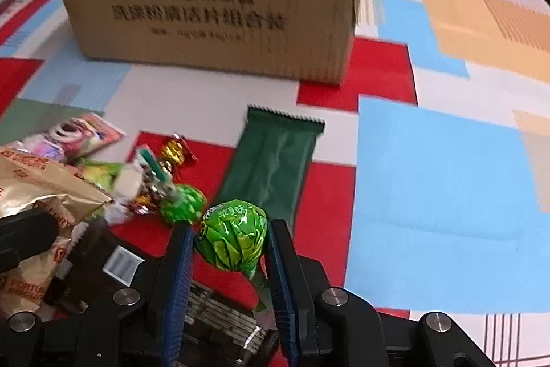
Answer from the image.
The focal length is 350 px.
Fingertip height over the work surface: 59 millimeters
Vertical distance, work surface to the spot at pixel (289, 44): 37 millimeters
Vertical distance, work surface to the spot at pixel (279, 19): 57 millimeters
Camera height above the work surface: 182 millimeters
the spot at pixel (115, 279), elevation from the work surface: 17 millimeters
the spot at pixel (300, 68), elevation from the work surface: 15 millimeters
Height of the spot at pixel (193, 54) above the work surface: 18 millimeters
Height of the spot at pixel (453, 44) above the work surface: 0 millimeters
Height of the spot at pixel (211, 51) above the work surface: 23 millimeters
